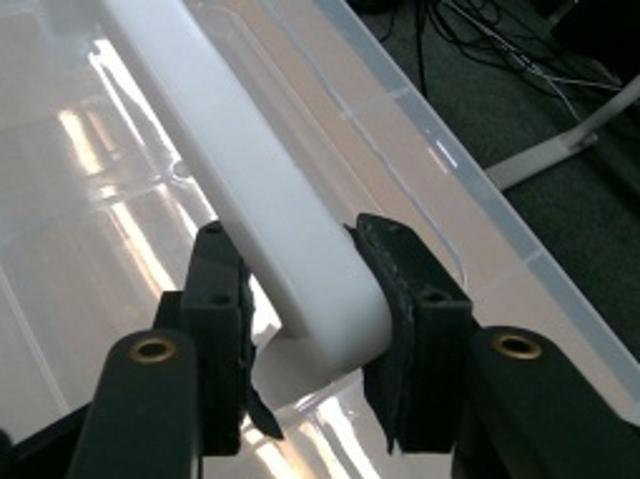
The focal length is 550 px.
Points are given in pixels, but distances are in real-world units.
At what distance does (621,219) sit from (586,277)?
0.27m

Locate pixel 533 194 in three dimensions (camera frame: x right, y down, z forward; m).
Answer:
(0.551, -0.120, 1.494)

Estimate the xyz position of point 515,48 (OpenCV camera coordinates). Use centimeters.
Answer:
(60.5, -59.8, 176.5)

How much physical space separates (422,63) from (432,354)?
1.60 metres

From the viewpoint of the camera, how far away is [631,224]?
159.6 centimetres

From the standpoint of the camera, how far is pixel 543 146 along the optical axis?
1.55 metres

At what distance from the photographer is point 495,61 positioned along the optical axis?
170.2 cm

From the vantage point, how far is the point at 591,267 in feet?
4.77

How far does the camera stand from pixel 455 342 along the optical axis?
0.260 feet

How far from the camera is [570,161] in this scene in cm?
162.2

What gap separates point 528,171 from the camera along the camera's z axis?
1.47 m

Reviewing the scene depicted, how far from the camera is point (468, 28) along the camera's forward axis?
1721mm

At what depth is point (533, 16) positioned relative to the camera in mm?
1898

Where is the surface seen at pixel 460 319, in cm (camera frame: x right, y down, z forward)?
(1.9, 1.1, 7.9)
